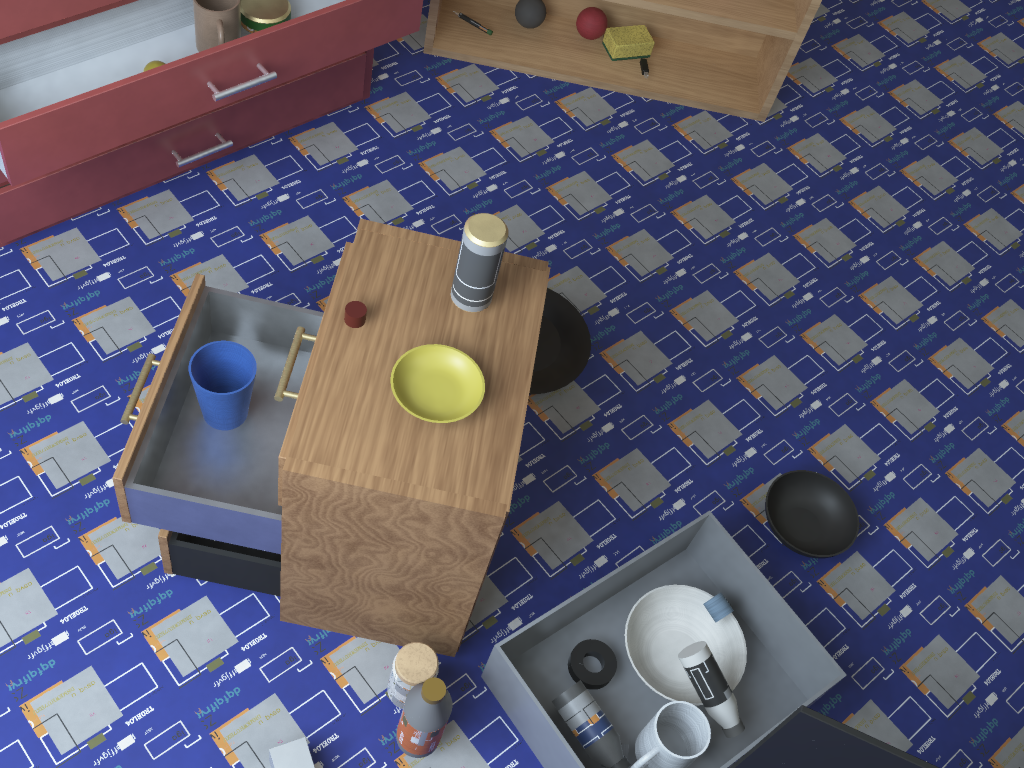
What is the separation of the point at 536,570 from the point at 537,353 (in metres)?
0.406

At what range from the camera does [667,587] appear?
1696 mm

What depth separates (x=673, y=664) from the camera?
167.9 centimetres

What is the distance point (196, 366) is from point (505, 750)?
26.60 inches

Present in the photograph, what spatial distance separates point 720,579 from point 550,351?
1.606 ft

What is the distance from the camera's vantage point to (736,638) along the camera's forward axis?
5.512ft

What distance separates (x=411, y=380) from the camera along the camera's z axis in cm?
136.1

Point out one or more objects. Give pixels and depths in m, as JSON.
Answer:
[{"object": "bowl", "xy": [675, 629], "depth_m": 1.711}, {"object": "bottle", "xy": [712, 687], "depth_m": 1.563}]

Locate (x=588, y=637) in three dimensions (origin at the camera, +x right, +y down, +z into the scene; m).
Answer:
(0.113, 0.375, 1.684)

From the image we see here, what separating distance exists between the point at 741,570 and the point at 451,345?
60.1 centimetres

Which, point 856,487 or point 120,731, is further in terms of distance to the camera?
point 856,487

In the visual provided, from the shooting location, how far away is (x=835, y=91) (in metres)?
2.518

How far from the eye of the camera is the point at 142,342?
72.46 inches

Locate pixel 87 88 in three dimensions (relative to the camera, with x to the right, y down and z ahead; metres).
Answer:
(-0.651, -0.453, 1.747)

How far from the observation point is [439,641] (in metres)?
1.596

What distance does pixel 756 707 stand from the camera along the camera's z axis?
1.668 meters

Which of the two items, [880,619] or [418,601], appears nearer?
[418,601]

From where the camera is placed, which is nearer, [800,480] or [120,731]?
[120,731]
